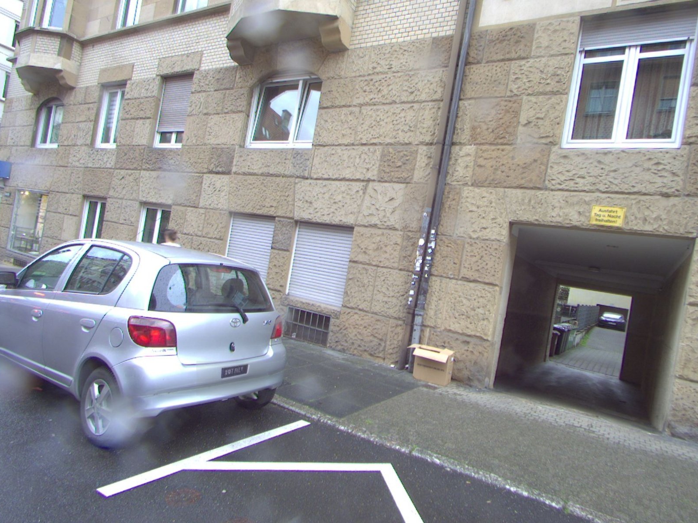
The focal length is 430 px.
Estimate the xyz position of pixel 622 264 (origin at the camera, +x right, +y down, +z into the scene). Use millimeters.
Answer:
(5739, 63, 8677)

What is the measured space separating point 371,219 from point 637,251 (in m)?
4.33

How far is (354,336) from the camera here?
7.32m

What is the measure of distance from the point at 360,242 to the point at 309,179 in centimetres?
175

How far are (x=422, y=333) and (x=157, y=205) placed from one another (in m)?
7.88

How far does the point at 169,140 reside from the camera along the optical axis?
12075 millimetres

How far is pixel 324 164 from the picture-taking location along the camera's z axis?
8.12 metres

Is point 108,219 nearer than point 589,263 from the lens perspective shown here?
No

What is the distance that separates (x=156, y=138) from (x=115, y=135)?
2185 millimetres

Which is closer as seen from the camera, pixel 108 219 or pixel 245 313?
pixel 245 313

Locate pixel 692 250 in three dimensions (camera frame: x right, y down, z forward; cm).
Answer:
(446, -14, 533)

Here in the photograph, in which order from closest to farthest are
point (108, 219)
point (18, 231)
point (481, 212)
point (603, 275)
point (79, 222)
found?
1. point (481, 212)
2. point (603, 275)
3. point (108, 219)
4. point (79, 222)
5. point (18, 231)

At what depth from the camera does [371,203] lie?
292 inches

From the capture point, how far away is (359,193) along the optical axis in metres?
7.56

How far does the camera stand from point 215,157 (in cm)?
986

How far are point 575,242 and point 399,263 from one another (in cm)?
296

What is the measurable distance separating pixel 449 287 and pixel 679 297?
3265 mm

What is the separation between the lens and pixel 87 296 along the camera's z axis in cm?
365

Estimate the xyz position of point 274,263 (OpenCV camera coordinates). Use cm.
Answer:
(-143, 4, 853)

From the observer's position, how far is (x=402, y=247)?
23.0 ft

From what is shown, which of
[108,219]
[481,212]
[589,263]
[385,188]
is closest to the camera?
[481,212]

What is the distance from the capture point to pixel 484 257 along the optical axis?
6213 millimetres

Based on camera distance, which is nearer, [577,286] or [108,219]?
[108,219]
